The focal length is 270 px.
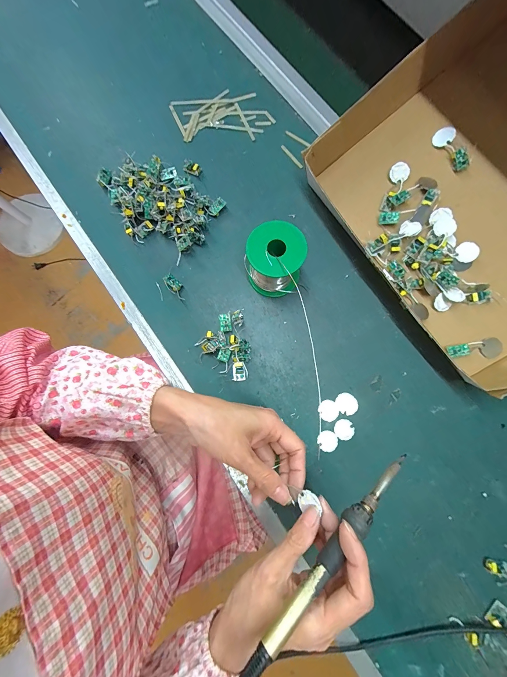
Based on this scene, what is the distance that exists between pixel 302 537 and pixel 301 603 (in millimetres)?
40

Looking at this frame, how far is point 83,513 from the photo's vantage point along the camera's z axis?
0.204 meters

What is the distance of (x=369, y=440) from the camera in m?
0.341

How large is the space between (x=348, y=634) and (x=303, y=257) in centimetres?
42.4

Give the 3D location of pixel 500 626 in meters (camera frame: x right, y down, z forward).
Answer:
(0.263, 0.306, 0.292)

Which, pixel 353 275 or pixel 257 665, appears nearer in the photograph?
pixel 257 665

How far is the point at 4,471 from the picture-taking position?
18.1cm

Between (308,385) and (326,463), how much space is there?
0.096m

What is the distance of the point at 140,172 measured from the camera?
1.284 ft

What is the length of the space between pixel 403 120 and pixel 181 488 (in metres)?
0.601

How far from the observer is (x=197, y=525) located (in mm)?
405

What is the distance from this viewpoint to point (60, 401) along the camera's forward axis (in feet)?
0.892

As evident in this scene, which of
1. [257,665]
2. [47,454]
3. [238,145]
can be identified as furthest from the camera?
[238,145]

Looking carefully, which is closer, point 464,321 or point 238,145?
point 464,321

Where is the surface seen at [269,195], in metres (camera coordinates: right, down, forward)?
(0.024, -0.213, 0.409)

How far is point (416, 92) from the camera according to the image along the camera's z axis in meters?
0.365

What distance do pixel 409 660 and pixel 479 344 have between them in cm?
36.4

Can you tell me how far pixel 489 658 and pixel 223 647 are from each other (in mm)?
311

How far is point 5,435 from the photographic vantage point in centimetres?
20.1

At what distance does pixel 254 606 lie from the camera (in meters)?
0.211

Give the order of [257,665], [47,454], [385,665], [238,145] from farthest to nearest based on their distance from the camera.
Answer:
1. [238,145]
2. [385,665]
3. [47,454]
4. [257,665]

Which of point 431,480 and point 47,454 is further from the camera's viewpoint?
point 431,480

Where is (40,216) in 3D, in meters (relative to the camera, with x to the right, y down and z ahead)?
(-0.885, -0.505, 1.139)
